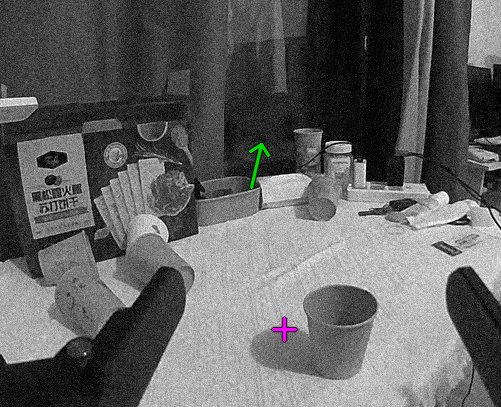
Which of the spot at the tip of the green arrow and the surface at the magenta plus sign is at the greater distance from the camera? As for the spot at the tip of the green arrow and the surface at the magenta plus sign, the farther away is the spot at the tip of the green arrow.
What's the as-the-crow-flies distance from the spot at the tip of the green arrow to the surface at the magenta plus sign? From the spot at the tip of the green arrow to the surface at the magenta plus sign it is 132.3 cm.
